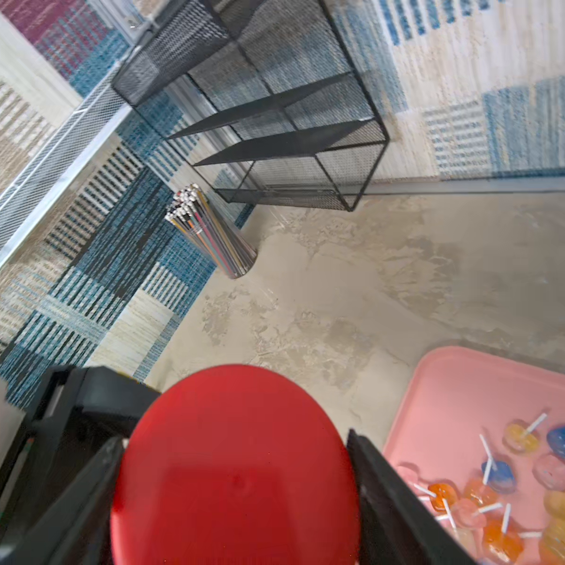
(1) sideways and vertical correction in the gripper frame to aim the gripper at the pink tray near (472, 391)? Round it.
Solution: Right 23 centimeters / down 14 centimeters
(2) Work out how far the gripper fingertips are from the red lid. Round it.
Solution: 2 centimeters
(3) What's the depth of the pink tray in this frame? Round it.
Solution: 31 centimeters
